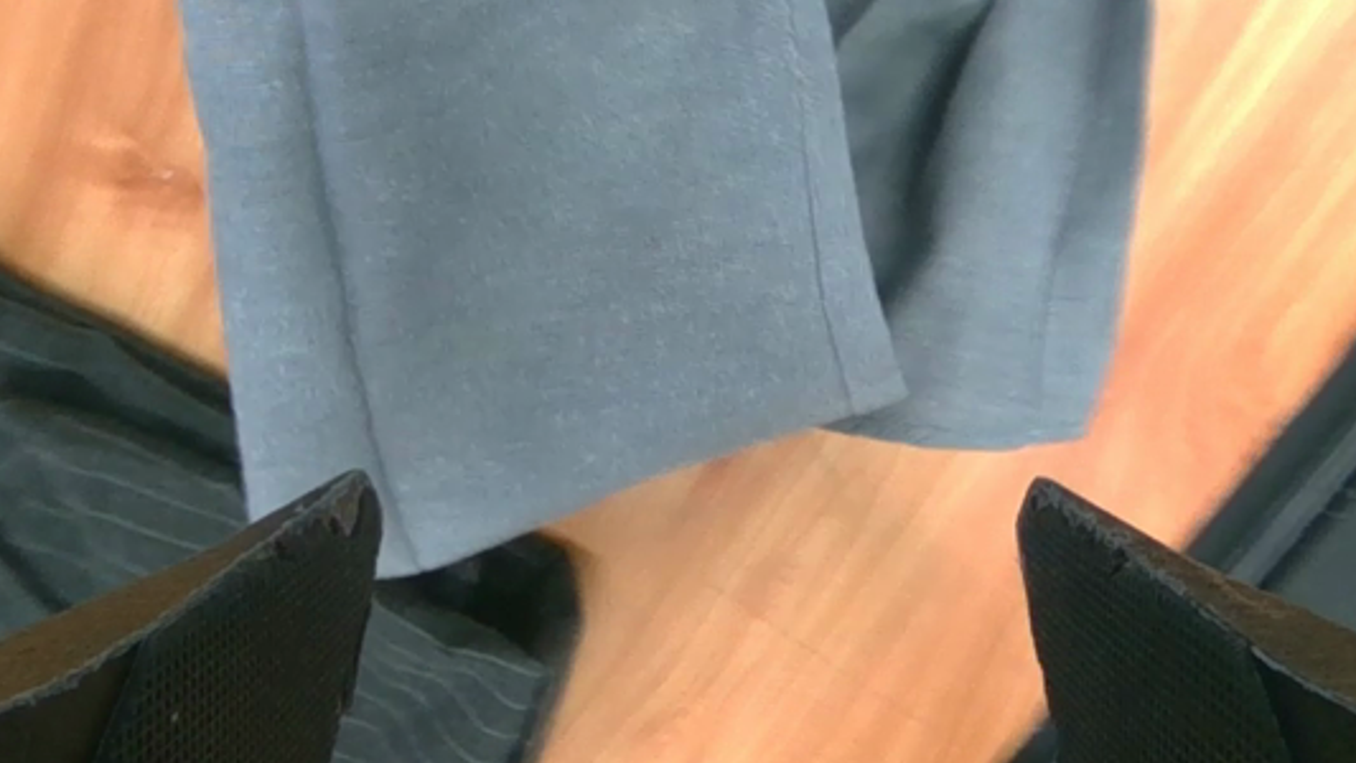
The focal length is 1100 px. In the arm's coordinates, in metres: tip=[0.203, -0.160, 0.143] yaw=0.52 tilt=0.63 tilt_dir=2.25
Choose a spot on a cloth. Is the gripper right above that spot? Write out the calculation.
Cloth: at (36, 481)
Where the gripper would land: (764, 294)
Gap right in the image ≈ -0.191 m
Gap up in the image ≈ -0.052 m
Image right, in the arm's axes = (cos(yaw), sin(yaw)) = (cos(0.52), sin(0.52)) = (0.868, 0.497)
Image up, in the arm's axes = (-sin(yaw), cos(yaw)) = (-0.497, 0.868)
Move = gap right × image right + gap up × image up = -0.191 × (0.868, 0.497) + (-0.052) × (-0.497, 0.868) = (-0.140, -0.140) m
Target = tip + move = (0.203, -0.160) + (-0.140, -0.140) = (0.063, -0.300) m
Distance to move = √((-0.140)² + (-0.140)²) = 0.198 m
Lined up (within 0.02 m)? 0.198 ≥ 0.02, so no
